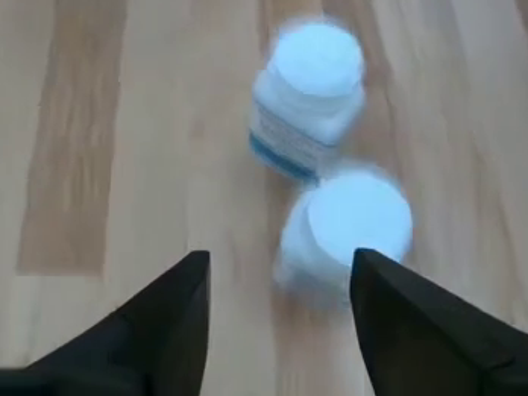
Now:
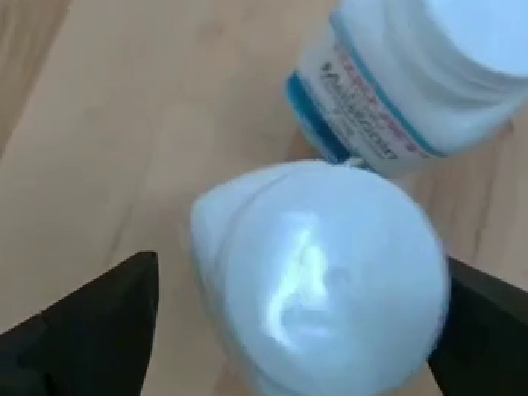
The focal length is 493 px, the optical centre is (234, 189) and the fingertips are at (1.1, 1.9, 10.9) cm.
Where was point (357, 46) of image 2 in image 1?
[270, 109]
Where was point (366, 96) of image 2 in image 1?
[286, 131]
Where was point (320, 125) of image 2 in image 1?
[275, 157]
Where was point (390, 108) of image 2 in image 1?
[300, 133]
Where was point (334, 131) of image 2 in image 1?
[283, 157]
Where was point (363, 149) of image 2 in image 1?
[302, 160]
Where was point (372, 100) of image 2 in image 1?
[290, 133]
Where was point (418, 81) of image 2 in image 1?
[304, 113]
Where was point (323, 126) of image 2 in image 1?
[277, 157]
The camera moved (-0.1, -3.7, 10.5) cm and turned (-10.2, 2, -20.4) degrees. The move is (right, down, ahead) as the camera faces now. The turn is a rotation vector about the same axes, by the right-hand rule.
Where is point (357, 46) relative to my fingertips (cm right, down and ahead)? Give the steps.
Same point in image 1: (270, 109)
Lens distortion: small
With the camera's turn undone = (270, 109) rotated by (10.2, -2, 20.4) degrees = (297, 33)
Parallax in x = 297 - 357 = -60 px
Pixels from centre = 297 - 234 = 63 px
Depth = (focal length * move right - pixels from centre * move ahead) / parallax = (493 * (-0.1) - 63 * 10.5) / (-60) = (-49.3 - 661.5) / (-60) = -710.8 / (-60) = 11.8 cm
Right of the camera = (x - centre x) * depth / focal length = (357 - 234) * 11.8 / 493 = 2.9 cm
Down from the camera = (y - centre y) * depth / focal length = (46 - 189) * 11.8 / 493 = -3.4 cm
From the fingertips = (right, down, depth) - fingertips = (2.9, -3.4, 11.8) - (1.1, 1.9, 10.9) = (1.8, -5.3, 0.9) cm
Between the fingers? no
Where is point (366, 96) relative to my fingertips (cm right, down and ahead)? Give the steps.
Same point in image 1: (286, 131)
Lens distortion: small
With the camera's turn undone = (286, 131) rotated by (10.2, -2, 20.4) degrees = (304, 61)
Parallax in x = 304 - 366 = -62 px
Pixels from centre = 304 - 234 = 70 px
Depth = (focal length * move right - pixels from centre * move ahead) / parallax = (493 * (-0.1) - 70 * 10.5) / (-62) = (-49.3 - 735) / (-62) = -784.3 / (-62) = 12.6 cm
Right of the camera = (x - centre x) * depth / focal length = (366 - 234) * 12.6 / 493 = 3.4 cm
Down from the camera = (y - centre y) * depth / focal length = (96 - 189) * 12.6 / 493 = -2.4 cm
From the fingertips = (right, down, depth) - fingertips = (3.4, -2.4, 12.6) - (1.1, 1.9, 10.9) = (2.3, -4.3, 1.7) cm
Between the fingers? no
